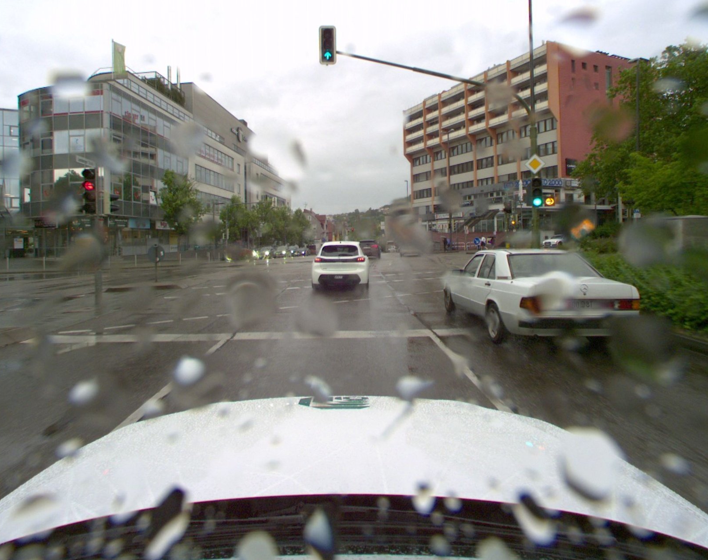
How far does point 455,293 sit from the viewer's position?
27.6ft

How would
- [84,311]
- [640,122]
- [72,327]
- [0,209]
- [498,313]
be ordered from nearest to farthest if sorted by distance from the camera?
[498,313] → [72,327] → [84,311] → [640,122] → [0,209]

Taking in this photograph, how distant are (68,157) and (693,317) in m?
44.6

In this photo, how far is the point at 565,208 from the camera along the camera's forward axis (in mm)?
62993

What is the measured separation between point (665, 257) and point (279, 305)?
314 inches

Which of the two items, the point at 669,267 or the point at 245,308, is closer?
the point at 669,267

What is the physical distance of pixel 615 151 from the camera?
102 feet

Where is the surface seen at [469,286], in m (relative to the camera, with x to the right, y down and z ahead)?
(1.93, 0.09, 7.47)

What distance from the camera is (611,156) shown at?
3119 centimetres

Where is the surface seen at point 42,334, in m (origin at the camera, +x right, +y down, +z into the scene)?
(-5.23, 0.88, 6.95)

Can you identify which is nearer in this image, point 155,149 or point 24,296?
point 24,296

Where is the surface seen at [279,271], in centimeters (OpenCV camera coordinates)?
(-358, -43, 2006)

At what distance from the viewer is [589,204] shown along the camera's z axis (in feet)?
213

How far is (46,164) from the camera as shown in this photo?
37.1 m

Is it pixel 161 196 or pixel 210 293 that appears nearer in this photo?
pixel 210 293

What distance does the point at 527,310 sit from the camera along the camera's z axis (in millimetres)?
5509

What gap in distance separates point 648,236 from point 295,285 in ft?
31.4

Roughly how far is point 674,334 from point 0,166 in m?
57.4

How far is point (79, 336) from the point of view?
6854mm

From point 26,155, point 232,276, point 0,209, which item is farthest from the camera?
point 0,209

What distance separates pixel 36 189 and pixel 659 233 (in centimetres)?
5747

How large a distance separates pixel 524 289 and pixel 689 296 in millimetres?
2885

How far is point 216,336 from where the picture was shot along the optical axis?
6.78m
